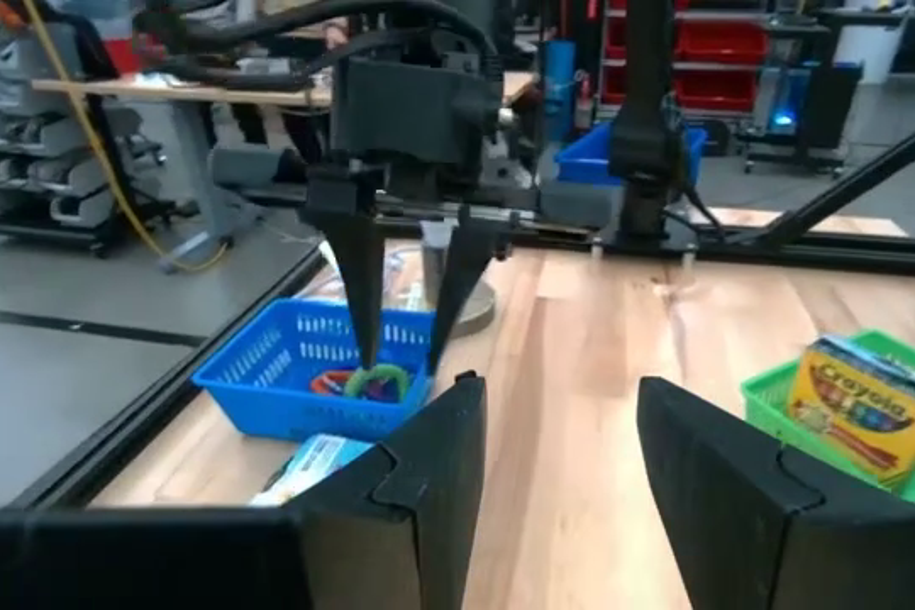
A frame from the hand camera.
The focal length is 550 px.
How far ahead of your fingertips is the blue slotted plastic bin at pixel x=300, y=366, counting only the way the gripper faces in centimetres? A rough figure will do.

~32 cm

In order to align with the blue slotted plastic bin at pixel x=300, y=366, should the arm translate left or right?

left

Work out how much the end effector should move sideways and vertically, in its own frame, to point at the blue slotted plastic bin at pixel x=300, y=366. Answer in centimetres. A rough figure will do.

left 19 cm, then down 15 cm

